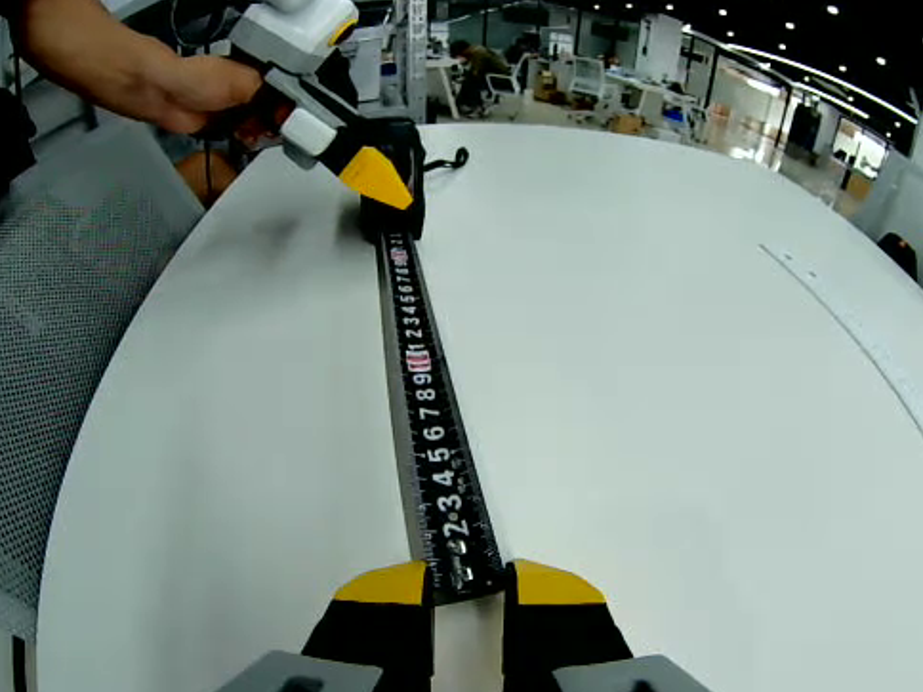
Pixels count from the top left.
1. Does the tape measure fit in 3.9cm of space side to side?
yes
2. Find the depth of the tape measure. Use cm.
about 11.7cm
